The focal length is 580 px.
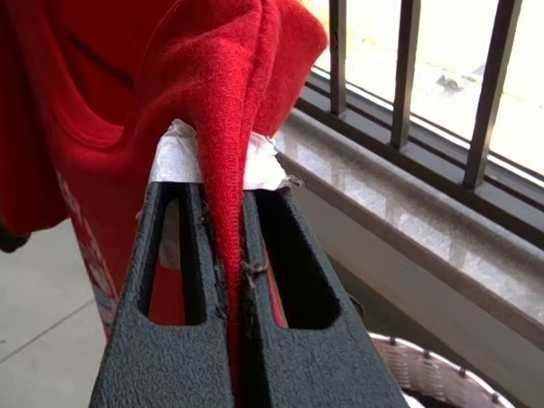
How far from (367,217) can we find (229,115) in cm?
86.1

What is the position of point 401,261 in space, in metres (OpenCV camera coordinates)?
(0.193, 0.086, 0.956)

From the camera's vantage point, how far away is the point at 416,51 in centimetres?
89.8

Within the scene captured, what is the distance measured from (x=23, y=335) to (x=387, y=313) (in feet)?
2.364

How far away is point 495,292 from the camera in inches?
32.83

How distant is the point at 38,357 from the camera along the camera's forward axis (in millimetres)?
1131

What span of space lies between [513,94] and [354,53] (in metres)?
0.282

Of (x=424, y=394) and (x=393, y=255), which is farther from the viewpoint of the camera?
(x=393, y=255)

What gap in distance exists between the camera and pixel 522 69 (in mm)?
787

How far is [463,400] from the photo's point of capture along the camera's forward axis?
70.8cm

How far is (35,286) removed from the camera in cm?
125.5

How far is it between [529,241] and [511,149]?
131 millimetres

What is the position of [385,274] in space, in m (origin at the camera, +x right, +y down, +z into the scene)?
(0.181, 0.114, 1.019)

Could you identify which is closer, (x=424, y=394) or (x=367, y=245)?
(x=424, y=394)

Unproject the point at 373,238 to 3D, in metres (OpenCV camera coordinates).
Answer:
(0.158, 0.053, 0.981)

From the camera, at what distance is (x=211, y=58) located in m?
0.122

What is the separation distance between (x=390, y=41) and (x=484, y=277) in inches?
14.72

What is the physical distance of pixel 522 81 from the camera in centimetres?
79.8

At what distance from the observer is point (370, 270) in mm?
1048

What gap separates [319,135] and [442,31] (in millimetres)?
288
